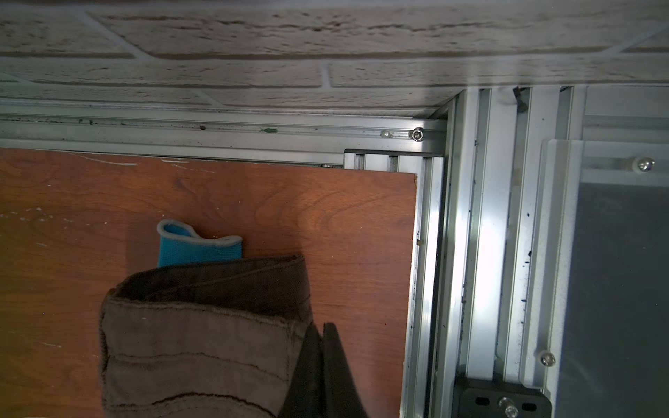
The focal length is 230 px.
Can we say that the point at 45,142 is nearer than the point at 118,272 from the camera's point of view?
No

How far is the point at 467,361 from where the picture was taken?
19.7cm

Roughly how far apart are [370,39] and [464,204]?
14.3 centimetres

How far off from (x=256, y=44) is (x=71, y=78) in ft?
0.588

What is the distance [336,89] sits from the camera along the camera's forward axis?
0.190m

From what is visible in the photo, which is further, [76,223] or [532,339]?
[76,223]

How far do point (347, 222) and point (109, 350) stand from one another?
0.180m

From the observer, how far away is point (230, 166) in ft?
0.673

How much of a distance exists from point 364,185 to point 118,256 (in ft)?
0.762

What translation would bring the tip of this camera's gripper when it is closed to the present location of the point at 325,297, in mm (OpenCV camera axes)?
(3, 26, 111)

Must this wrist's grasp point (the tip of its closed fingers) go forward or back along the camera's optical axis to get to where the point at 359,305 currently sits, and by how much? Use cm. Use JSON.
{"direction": "forward", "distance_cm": 11.0}

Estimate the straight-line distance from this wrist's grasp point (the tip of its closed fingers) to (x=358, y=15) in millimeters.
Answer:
131

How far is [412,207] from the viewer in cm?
19.7

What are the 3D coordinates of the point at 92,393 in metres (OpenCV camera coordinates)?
(-0.222, 0.171, 0.225)

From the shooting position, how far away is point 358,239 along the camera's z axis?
20.1cm

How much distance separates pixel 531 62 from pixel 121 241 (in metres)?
0.340

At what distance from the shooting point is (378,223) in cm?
20.0

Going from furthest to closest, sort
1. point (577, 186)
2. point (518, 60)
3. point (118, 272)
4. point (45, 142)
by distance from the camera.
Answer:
1. point (45, 142)
2. point (118, 272)
3. point (577, 186)
4. point (518, 60)

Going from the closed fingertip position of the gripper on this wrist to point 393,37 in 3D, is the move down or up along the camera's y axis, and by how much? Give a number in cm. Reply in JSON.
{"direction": "up", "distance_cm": 13.0}

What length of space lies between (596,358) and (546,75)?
0.685 ft

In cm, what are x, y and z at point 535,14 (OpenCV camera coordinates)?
(9.2, -7.7, 10.1)

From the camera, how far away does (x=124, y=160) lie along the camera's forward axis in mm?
212

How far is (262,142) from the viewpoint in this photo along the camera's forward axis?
0.819ft

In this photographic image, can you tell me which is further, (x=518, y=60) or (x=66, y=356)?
(x=66, y=356)

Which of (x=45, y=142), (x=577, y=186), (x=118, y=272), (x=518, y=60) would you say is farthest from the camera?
(x=45, y=142)

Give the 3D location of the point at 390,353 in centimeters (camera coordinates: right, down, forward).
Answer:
(5.8, 12.2, 20.4)

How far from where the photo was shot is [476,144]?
7.65 inches
